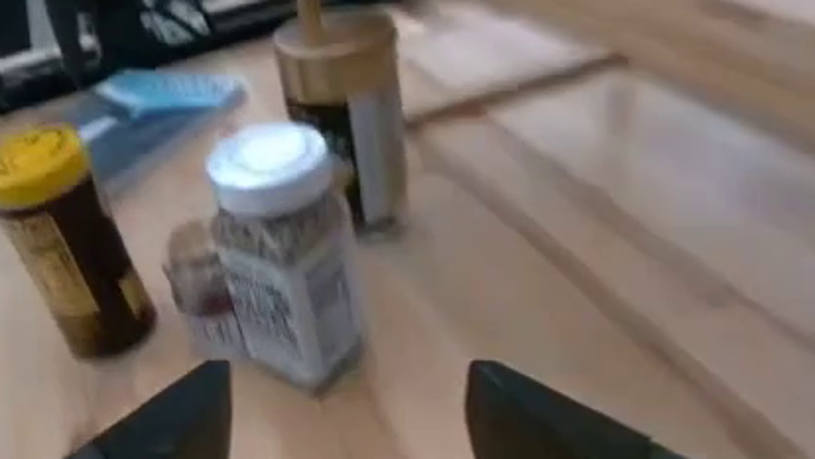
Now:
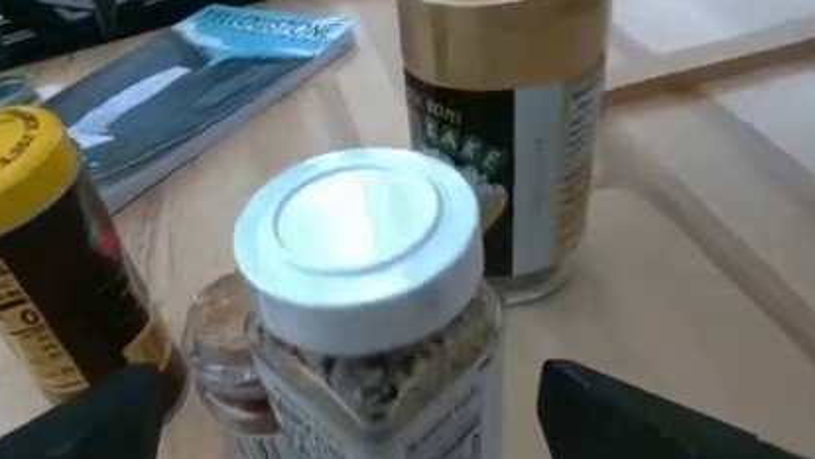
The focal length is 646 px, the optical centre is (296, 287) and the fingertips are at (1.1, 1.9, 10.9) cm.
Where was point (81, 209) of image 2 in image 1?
[95, 190]
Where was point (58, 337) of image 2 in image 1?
[81, 272]
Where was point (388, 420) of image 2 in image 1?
[294, 255]
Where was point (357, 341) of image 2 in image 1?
[278, 205]
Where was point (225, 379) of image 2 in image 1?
[195, 280]
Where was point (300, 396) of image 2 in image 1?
[247, 255]
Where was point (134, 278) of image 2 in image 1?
[123, 238]
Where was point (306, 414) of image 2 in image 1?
[250, 269]
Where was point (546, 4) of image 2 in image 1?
[360, 51]
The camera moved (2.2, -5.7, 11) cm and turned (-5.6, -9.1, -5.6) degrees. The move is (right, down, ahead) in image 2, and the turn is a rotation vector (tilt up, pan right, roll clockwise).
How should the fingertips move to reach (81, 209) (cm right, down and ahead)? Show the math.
Same point in image 1: (95, 190)
Lens distortion: small
Without the rotation = (95, 190) rotated by (5.6, 9.1, 5.6) degrees = (213, 115)
Parallax in x = 213 − 81 = 132 px
Pixels from centre = 213 − 296 = -83 px
Depth = (focal length × move right − pixels from centre × move ahead) / parallax = (646 × 2.2 − (-83) × 11) / 132 = (1421.2 − (-913)) / 132 = 2334.2 / 132 = 17.7 cm
Right of the camera = (x − centre x) × depth / focal length = (81 − 296) × 17.7 / 646 = -5.9 cm
Down from the camera = (y − centre y) × depth / focal length = (209 − 287) × 17.7 / 646 = -2.1 cm
From the fingertips = (right, down, depth) − fingertips = (-5.9, -2.1, 17.7) − (1.1, 1.9, 10.9) = (-7.0, -4.0, 6.8) cm
Would the fingertips close on that exact spot? no
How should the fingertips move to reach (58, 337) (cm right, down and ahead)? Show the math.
Same point in image 1: (81, 272)
Lens distortion: small
Without the rotation = (81, 272) rotated by (5.6, 9.1, 5.6) degrees = (194, 195)
Parallax in y = 195 − 337 = -142 px
Pixels from centre = 195 − 287 = -92 px
Depth = (focal length × move down − pixels from centre × move ahead) / parallax = (646 × (-5.7) − (-92) × 11) / (-142) = (-3682.2 − (-1012)) / (-142) = -2670.2 / (-142) = 18.8 cm
Right of the camera = (x − centre x) × depth / focal length = (58 − 296) × 18.8 / 646 = -6.9 cm
Down from the camera = (y − centre y) × depth / focal length = (337 − 287) × 18.8 / 646 = 1.5 cm
From the fingertips = (right, down, depth) − fingertips = (-6.9, 1.5, 18.8) − (1.1, 1.9, 10.9) = (-8.0, -0.4, 7.9) cm
Would the fingertips close on that exact spot? no
